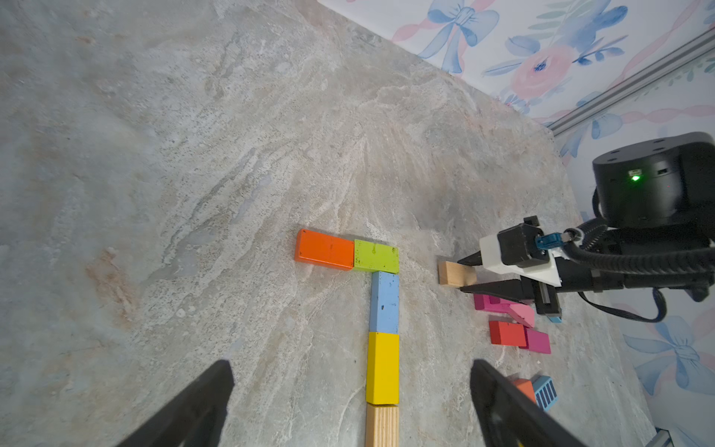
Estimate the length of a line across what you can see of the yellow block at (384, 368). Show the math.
Real span ≈ 3.3 cm
Edge pixels: (367, 368), (398, 368)
Span in the image = 398 - 367 = 31 px
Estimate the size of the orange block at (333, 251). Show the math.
Real span ≈ 6.2 cm
Edge pixels: (296, 244), (354, 255)
Span in the image = √((354 - 296)² + (255 - 244)²) = 59 px
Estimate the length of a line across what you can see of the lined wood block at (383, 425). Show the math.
Real span ≈ 3.2 cm
Edge pixels: (365, 425), (398, 425)
Span in the image = 398 - 365 = 33 px
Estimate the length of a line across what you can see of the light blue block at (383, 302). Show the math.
Real span ≈ 3.1 cm
Edge pixels: (371, 302), (398, 302)
Span in the image = 398 - 371 = 27 px
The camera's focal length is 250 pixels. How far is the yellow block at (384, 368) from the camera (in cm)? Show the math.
Depth = focal length · real span / span in the image = 250 · 3.3 / 31 = 26.6 cm
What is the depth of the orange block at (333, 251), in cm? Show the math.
Depth = focal length · real span / span in the image = 250 · 6.2 / 59 = 26.3 cm
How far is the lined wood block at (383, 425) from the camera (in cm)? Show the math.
Depth = focal length · real span / span in the image = 250 · 3.2 / 33 = 24.2 cm
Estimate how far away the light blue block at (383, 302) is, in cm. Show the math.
Depth = focal length · real span / span in the image = 250 · 3.1 / 27 = 28.7 cm
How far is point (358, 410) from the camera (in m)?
0.242
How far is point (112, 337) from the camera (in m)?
0.176
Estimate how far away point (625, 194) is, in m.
0.219
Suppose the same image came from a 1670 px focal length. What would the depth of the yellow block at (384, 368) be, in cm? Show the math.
Depth = focal length · real span / span in the image = 1670 · 3.3 / 31 = 177.8 cm
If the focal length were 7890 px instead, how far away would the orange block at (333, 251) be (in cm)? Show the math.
Depth = focal length · real span / span in the image = 7890 · 6.2 / 59 = 829.1 cm
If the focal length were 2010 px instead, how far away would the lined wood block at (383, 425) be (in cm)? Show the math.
Depth = focal length · real span / span in the image = 2010 · 3.2 / 33 = 194.9 cm
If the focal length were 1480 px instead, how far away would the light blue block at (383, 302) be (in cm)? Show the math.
Depth = focal length · real span / span in the image = 1480 · 3.1 / 27 = 169.9 cm
